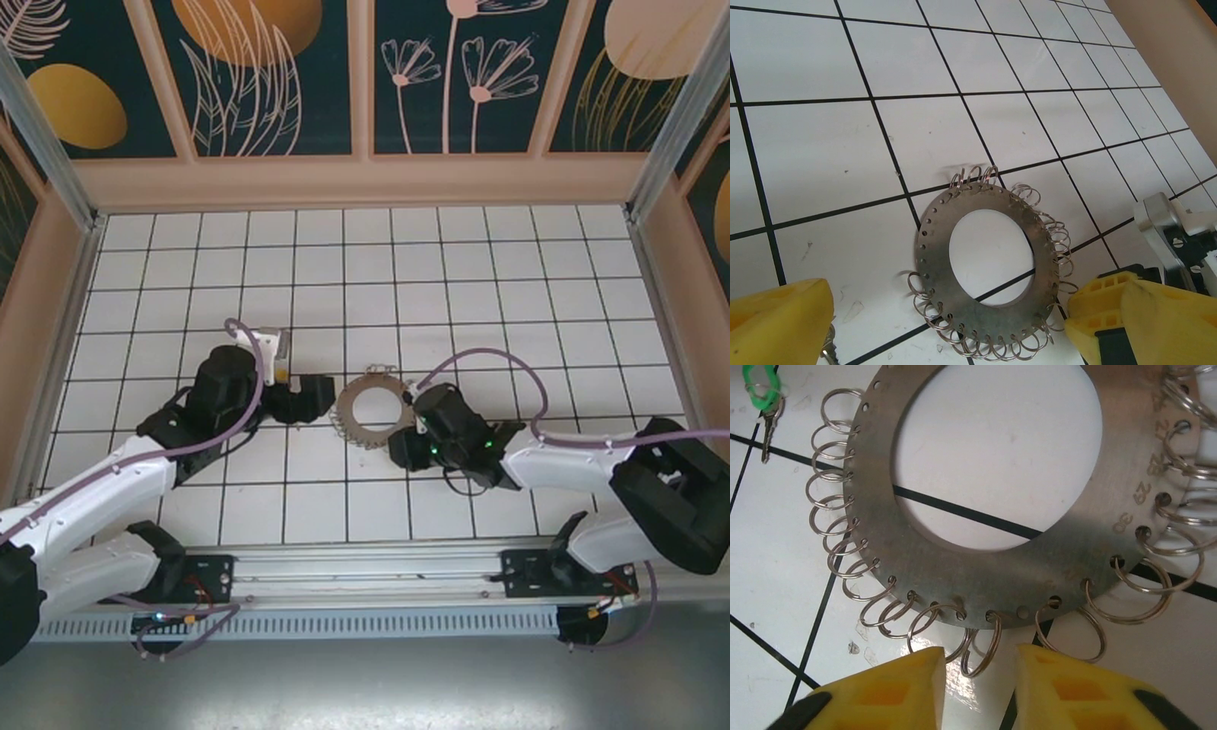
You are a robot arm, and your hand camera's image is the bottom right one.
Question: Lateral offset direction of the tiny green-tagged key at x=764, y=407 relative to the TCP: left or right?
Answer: Left

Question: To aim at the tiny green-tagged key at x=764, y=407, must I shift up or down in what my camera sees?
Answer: Up

